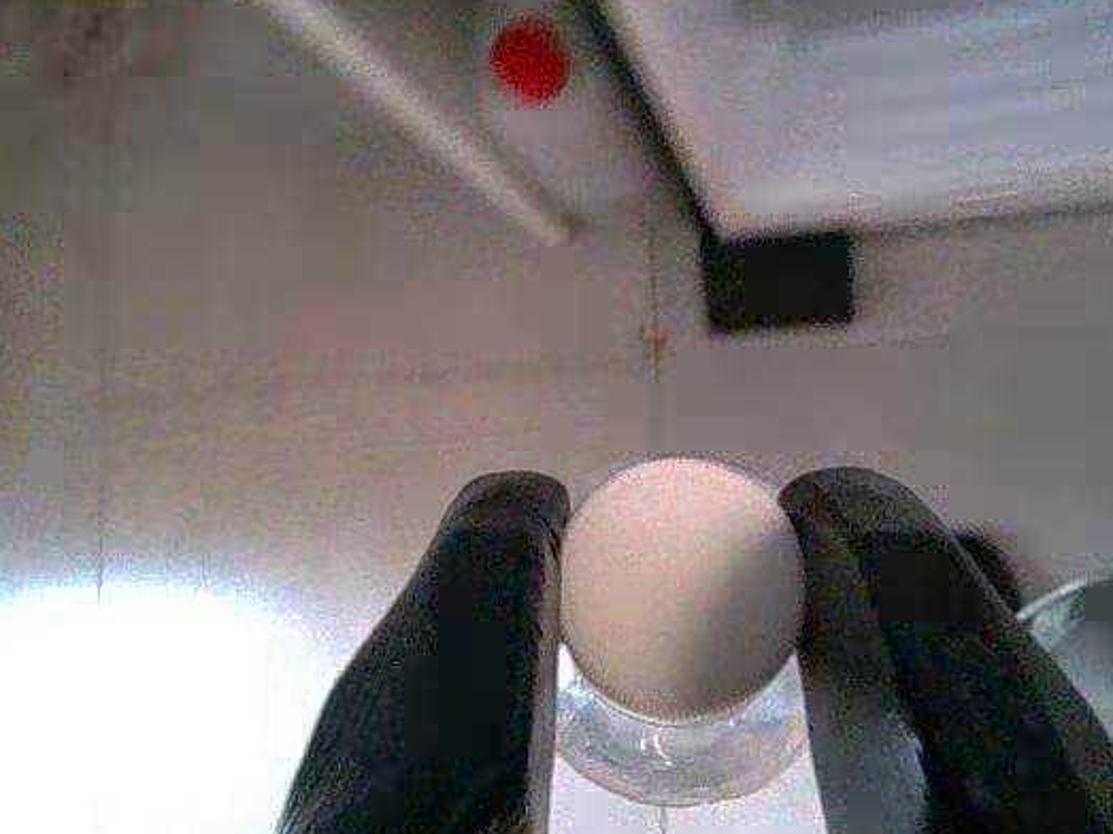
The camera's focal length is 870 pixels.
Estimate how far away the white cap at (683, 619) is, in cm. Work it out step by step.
True size ≈ 2.8 cm
Edge pixels: (683, 458), (683, 722)
Apparent size = 722 - 458 = 264 px
Distance from the camera = focal length × true size / apparent size = 870 × 2.8 / 264 = 9.2 cm
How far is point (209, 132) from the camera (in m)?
0.866
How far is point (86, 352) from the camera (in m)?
0.895
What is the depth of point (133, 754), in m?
0.846
